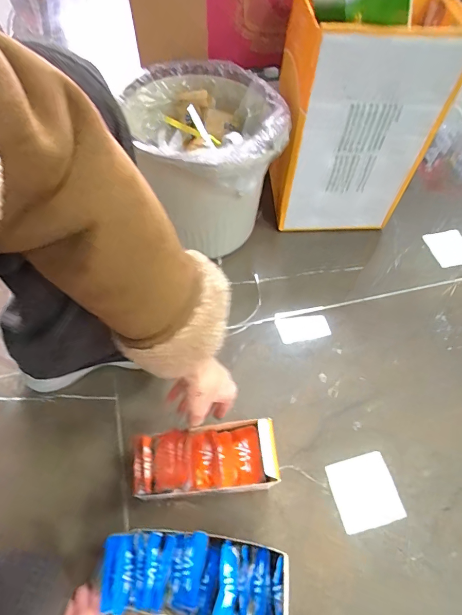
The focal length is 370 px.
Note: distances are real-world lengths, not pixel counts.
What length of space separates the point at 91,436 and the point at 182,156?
1.421 feet

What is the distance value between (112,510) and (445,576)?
1.482 feet

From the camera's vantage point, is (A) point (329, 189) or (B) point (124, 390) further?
(A) point (329, 189)

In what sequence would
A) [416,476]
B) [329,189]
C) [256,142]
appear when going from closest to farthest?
[256,142], [416,476], [329,189]

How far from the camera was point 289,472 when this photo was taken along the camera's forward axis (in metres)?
0.569

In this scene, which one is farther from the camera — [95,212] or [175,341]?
[175,341]

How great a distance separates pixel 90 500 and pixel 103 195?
1.492ft

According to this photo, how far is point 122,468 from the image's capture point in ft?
1.843

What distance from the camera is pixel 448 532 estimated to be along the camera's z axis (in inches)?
21.07

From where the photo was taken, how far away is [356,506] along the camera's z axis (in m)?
0.520

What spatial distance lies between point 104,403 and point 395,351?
1.651 feet

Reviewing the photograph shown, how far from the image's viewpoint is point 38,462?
571mm

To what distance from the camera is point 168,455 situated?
0.494 meters

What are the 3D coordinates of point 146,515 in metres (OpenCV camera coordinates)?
(-0.115, 0.284, 0.538)

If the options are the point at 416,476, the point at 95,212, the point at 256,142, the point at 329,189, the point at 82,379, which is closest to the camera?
the point at 95,212

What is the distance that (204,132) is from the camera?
64.6 centimetres

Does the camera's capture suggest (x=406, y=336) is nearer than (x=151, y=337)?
No

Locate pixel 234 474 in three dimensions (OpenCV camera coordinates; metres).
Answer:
(0.005, 0.213, 0.497)

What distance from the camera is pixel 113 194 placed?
10.17 inches

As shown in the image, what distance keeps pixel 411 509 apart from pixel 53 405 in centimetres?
56.0

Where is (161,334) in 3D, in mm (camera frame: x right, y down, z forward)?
(-63, 23, 345)

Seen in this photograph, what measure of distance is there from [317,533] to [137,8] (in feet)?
2.906

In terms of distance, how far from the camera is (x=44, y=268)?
303mm
